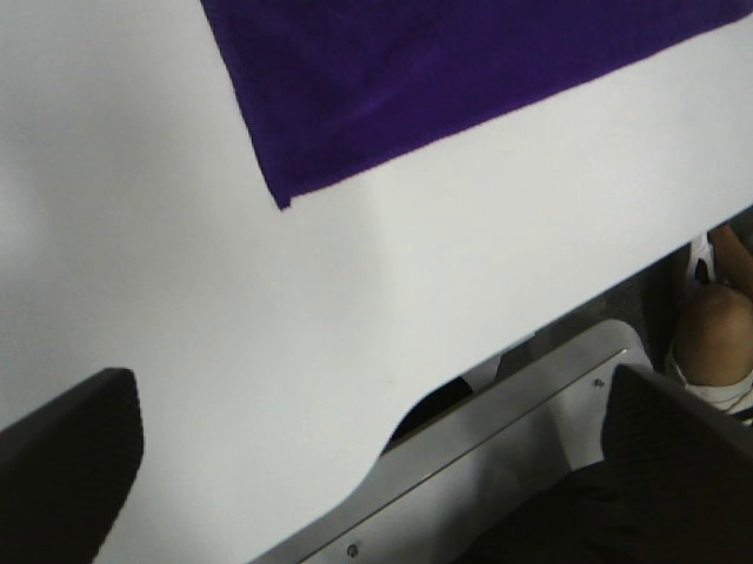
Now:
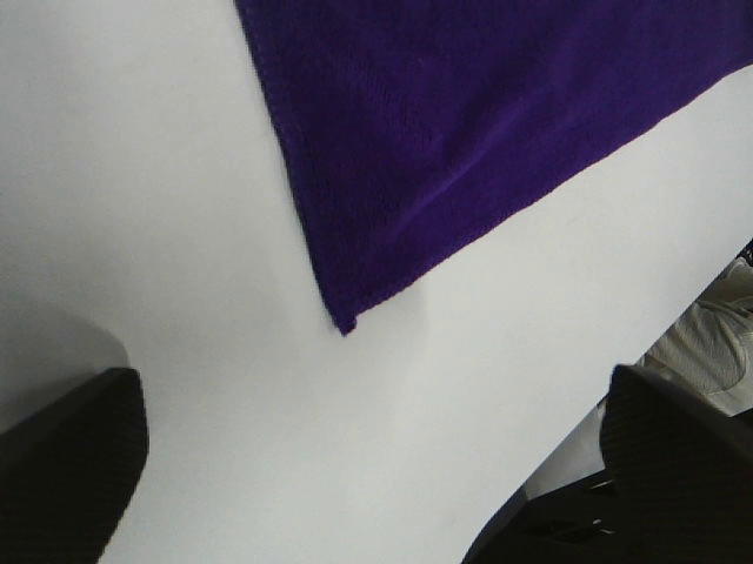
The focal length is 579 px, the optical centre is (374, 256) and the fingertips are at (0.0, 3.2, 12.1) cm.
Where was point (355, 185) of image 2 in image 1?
[287, 102]
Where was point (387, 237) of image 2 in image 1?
[316, 143]
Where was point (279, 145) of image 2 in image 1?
[226, 71]
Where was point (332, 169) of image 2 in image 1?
[267, 90]
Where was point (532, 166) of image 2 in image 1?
[457, 101]
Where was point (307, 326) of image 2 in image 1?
[253, 201]
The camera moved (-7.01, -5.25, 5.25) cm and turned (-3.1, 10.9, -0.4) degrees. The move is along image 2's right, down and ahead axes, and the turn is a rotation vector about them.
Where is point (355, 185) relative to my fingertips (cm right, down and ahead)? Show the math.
Same point in image 1: (287, 102)
Lens distortion: small
With the camera's turn undone = (287, 102) rotated by (3.1, -10.9, 0.4) degrees = (168, 58)
Shift in x = 168 − 355 = -187 px
Pixels from centre = 168 − 374 = -206 px
Depth = (focal length × move right − pixels from centre × move ahead) ÷ shift = (579 × (-7.01) − (-206) × 5.25) ÷ (-187) = (-4058.79 − (-1081.5)) ÷ (-187) = -2977.29 ÷ (-187) = 15.9 cm
Right of the camera = (x − centre x) × depth ÷ focal length = (355 − 374) × 15.9 ÷ 579 = -0.5 cm
Down from the camera = (y − centre y) × depth ÷ focal length = (185 − 256) × 15.9 ÷ 579 = -1.9 cm
From the fingertips = (right, down, depth) − fingertips = (-0.5, -1.9, 15.9) − (0.0, 3.2, 12.1) = (-0.5, -5.1, 3.8) cm
If I closed now, would that point be between the fingertips? no
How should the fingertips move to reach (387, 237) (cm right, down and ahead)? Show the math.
Same point in image 1: (316, 143)
Lens distortion: small
With the camera's turn undone = (316, 143) rotated by (3.1, -10.9, 0.4) degrees = (201, 104)
Shift in x = 201 − 387 = -186 px
Pixels from centre = 201 − 374 = -173 px
Depth = (focal length × move right − pixels from centre × move ahead) ÷ shift = (579 × (-7.01) − (-173) × 5.25) ÷ (-186) = (-4058.79 − (-908.25)) ÷ (-186) = -3150.54 ÷ (-186) = 16.9 cm
Right of the camera = (x − centre x) × depth ÷ focal length = (387 − 374) × 16.9 ÷ 579 = 0.4 cm
Down from the camera = (y − centre y) × depth ÷ focal length = (237 − 256) × 16.9 ÷ 579 = -0.6 cm
From the fingertips = (right, down, depth) − fingertips = (0.4, -0.6, 16.9) − (0.0, 3.2, 12.1) = (0.4, -3.8, 4.8) cm
If I closed now, would that point be between the fingertips? no
